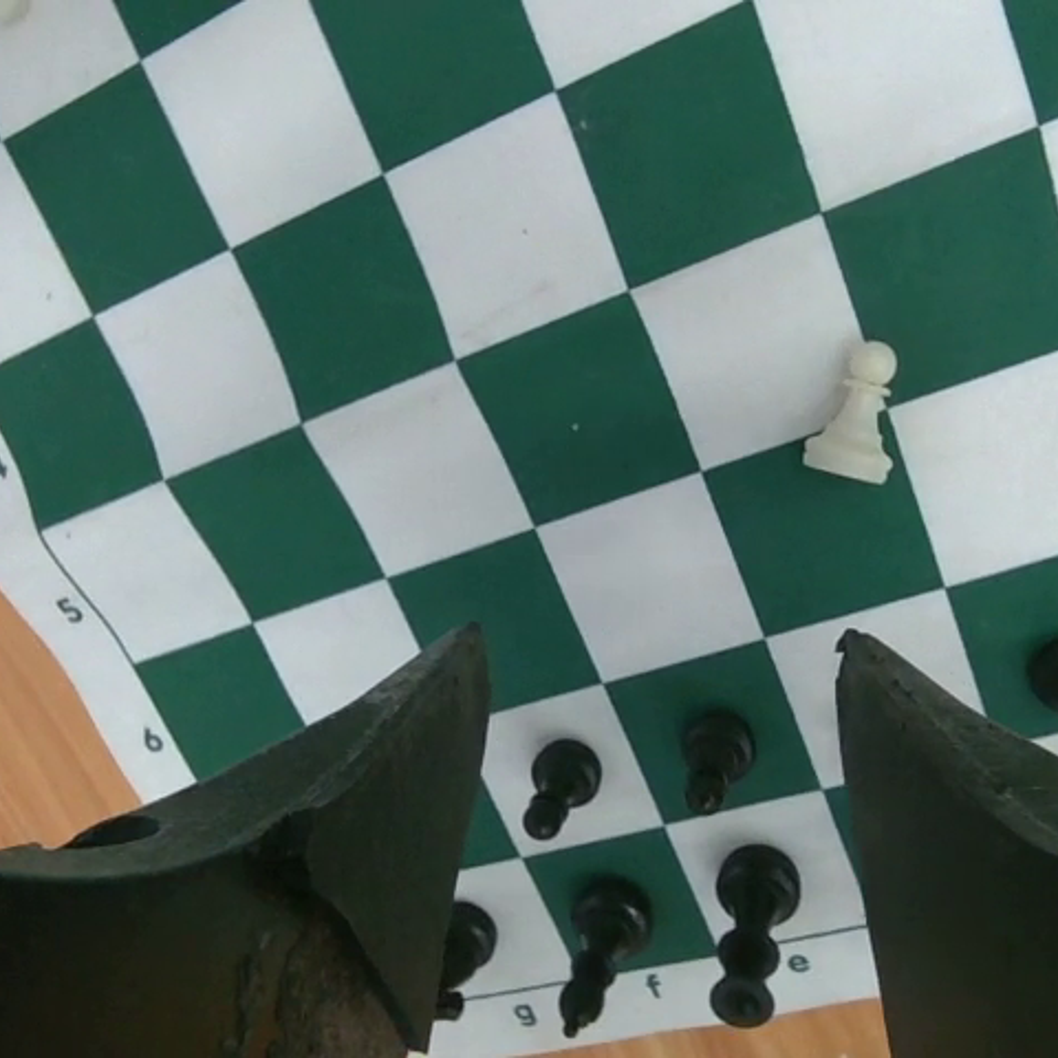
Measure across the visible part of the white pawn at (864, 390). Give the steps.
Real size: about 2.4 cm
Opposite edges: (844, 474), (876, 343)
Size in pixels = sqrt((876 - 844)^2 + (474 - 343)^2) = 135 px
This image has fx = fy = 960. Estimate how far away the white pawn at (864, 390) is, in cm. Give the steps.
Distance from the camera = focal length * real size / size in pixels = 960 * 2.4 / 135 = 17.1 cm
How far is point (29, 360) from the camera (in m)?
0.206
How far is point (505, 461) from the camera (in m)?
0.193
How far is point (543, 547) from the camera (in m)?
0.198
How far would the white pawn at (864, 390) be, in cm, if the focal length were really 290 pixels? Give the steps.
Distance from the camera = focal length * real size / size in pixels = 290 * 2.4 / 135 = 5.2 cm
